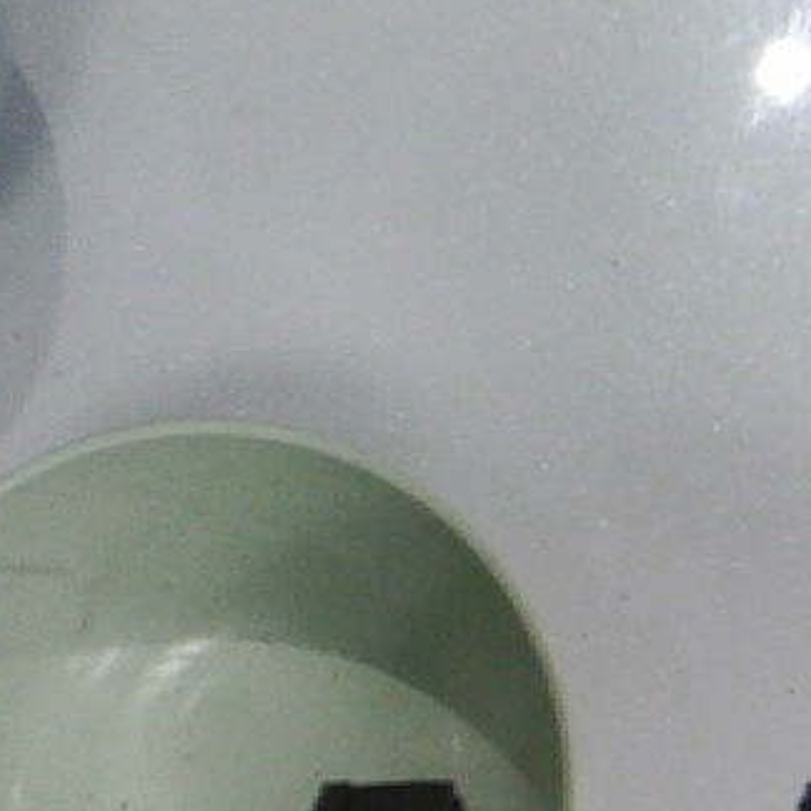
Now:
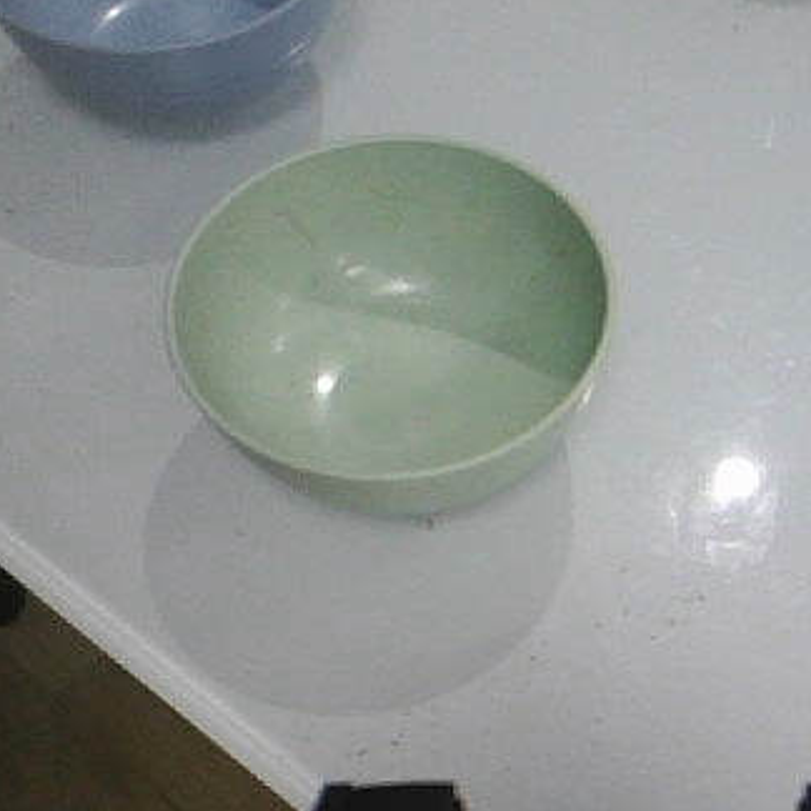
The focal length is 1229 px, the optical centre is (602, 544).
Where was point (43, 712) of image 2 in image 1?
hidden
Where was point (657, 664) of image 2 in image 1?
out of view
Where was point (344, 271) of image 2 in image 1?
[132, 596]
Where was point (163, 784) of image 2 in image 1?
hidden
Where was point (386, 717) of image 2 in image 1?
out of view
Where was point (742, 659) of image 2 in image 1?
out of view
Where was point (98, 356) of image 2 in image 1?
out of view
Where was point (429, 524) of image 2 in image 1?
out of view
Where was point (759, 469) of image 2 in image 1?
out of view
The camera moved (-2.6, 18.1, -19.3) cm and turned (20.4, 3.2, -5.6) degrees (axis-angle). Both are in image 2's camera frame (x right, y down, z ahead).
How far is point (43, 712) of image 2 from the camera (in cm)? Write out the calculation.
In image 1: hidden, so can't triangulate
Depth ≈ 114.4 cm
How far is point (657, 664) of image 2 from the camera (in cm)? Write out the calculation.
In image 1: out of view, so can't triangulate
Depth ≈ 38.3 cm
